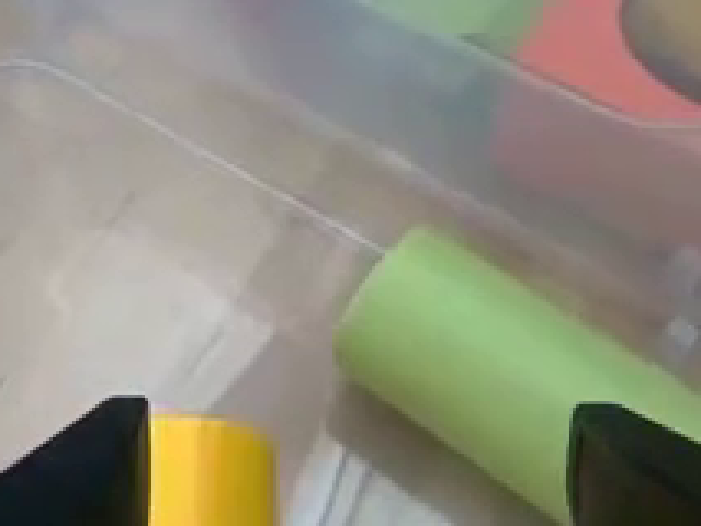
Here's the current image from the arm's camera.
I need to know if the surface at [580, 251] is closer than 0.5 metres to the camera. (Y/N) Y
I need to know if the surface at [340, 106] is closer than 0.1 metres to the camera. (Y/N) N
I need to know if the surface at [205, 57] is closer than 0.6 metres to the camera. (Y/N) Y
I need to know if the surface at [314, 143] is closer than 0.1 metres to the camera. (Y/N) N
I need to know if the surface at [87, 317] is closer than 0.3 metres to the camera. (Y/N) Y
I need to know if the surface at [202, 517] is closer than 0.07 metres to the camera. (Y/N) N
